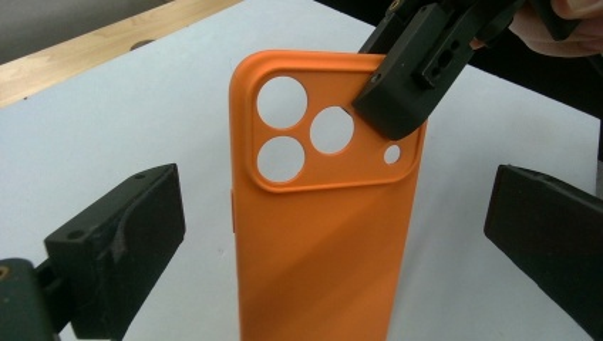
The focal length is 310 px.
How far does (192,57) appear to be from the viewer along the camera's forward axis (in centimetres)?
36.3

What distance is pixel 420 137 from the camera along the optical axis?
0.113 m

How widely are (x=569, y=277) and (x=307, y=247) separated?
7.5 centimetres

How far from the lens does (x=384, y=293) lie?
137mm

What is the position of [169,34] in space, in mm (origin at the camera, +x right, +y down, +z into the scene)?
(-165, -171, 388)

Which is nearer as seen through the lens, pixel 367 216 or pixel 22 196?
pixel 367 216

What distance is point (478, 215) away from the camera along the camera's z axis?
26.6 centimetres

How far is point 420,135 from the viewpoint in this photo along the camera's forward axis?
0.112 m

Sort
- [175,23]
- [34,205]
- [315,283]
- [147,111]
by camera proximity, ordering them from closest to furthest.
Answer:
[315,283], [34,205], [147,111], [175,23]

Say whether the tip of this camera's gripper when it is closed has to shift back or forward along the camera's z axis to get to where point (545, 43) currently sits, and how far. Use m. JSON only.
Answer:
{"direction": "forward", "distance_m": 0.033}

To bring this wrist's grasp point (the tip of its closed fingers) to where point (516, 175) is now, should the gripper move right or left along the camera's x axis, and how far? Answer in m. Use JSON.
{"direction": "right", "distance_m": 0.047}

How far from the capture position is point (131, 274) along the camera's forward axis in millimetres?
65

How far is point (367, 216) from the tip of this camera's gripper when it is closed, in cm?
2.0

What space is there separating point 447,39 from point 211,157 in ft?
0.732

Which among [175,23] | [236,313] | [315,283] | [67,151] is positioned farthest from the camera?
[175,23]

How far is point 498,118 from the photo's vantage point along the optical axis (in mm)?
355

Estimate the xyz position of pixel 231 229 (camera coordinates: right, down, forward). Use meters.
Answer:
(-0.052, 0.045, 0.233)

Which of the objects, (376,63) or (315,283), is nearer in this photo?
(376,63)

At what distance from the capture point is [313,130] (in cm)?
31.0

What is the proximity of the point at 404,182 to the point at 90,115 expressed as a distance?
29.8cm

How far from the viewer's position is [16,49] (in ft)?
4.287

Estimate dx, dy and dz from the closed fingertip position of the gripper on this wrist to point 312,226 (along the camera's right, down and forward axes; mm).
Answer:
(-6, 14, 1)

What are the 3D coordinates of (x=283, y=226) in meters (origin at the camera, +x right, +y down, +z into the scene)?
(-0.006, 0.020, 0.110)

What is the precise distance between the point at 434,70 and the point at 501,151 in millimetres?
284

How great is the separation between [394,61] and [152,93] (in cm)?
29.3

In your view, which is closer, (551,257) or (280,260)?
(551,257)

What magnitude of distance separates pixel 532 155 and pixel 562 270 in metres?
0.314
